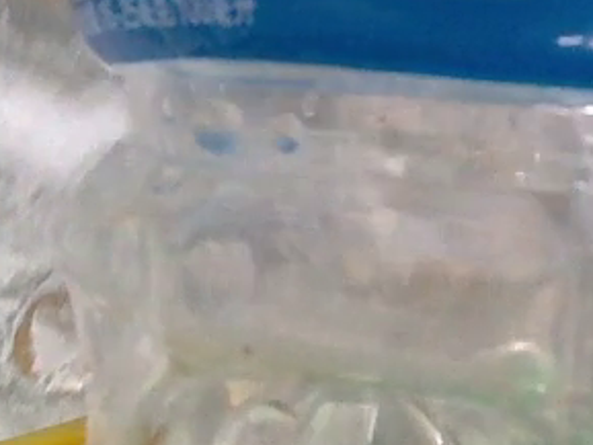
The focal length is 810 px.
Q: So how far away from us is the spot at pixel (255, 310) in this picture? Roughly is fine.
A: around 3 inches
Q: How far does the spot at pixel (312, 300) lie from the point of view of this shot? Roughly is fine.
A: around 3 inches
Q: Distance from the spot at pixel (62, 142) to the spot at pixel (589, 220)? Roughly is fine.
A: around 4 inches
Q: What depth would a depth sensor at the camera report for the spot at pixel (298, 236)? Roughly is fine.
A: around 3 inches
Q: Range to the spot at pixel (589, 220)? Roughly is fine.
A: around 3 inches
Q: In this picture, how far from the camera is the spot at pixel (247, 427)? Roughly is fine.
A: around 3 inches
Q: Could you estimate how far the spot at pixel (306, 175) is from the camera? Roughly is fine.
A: around 3 inches
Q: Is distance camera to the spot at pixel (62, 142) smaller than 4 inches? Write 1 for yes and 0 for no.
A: 0
